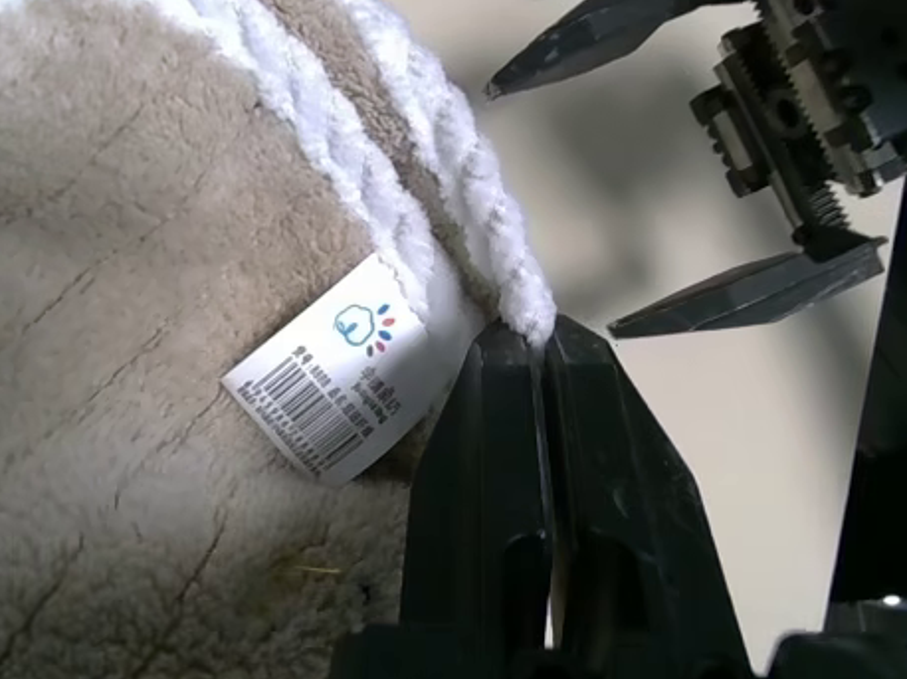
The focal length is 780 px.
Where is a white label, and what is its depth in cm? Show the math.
Pixel: (335, 392)
Edge pixels: (274, 439), (418, 320)
Size in pixels = √((418 − 274)² + (439 − 320)²) = 187 px
Real size ≈ 3.0 cm
Depth = focal length × real size ÷ size in pixels = 780 × 3.0 ÷ 187 = 12.5 cm
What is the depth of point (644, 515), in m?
0.078
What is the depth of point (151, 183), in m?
0.125
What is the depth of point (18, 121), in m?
0.117
